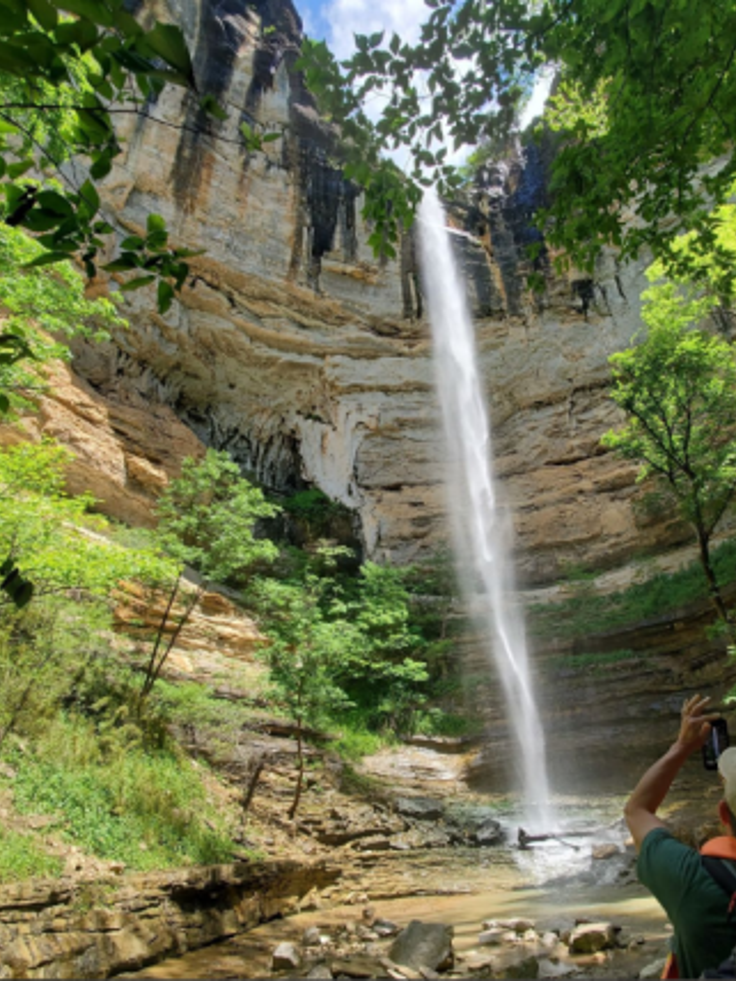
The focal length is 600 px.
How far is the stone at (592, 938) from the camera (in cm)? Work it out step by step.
Edge pixels: (567, 940), (616, 937)
Physical size ≈ 38.6 cm
Size in pixels = sqrt((616 - 567)^2 + (940 - 937)^2) = 49 px
Depth = focal length * physical size / size in pixels = 600 * 38.6 / 49 = 472.7 cm
